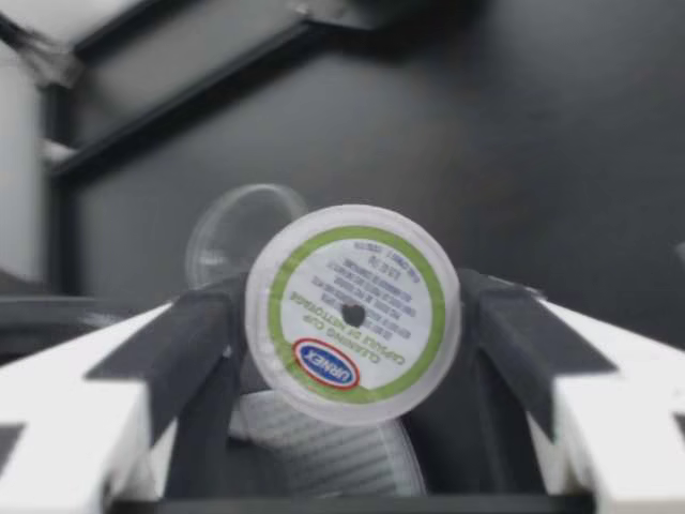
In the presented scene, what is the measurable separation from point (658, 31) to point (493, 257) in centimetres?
18.5

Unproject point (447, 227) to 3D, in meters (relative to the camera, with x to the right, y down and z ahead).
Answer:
(0.059, -0.018, 0.477)

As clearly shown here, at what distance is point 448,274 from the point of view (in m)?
0.124

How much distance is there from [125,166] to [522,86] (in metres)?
0.385

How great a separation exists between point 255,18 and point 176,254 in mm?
232

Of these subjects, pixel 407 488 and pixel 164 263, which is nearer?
pixel 407 488

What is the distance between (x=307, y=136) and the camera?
22.15 inches

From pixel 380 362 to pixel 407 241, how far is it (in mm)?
22

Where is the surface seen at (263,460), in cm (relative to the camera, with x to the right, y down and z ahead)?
(-6.6, 13.7, 45.0)

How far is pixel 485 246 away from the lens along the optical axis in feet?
1.501

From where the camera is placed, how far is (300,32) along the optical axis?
58.9cm

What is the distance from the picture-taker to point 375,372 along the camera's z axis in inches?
4.86

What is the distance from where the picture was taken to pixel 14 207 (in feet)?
2.070

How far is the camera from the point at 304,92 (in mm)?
580

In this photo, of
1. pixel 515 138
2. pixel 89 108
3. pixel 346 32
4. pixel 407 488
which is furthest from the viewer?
pixel 89 108

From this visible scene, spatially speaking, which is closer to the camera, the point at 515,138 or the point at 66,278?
the point at 515,138

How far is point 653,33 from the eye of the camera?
451mm
